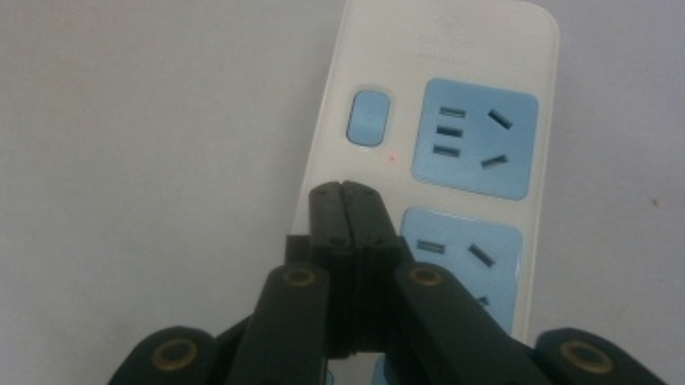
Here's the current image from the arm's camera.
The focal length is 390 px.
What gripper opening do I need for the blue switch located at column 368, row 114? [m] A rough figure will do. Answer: Around 0.01 metres
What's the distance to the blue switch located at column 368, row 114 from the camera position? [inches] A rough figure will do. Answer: Around 5 inches
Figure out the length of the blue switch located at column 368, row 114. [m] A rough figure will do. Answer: Around 0.02 metres
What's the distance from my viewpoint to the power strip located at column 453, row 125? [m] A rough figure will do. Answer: Around 0.12 metres
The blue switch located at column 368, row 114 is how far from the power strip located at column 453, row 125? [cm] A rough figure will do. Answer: Around 3 centimetres
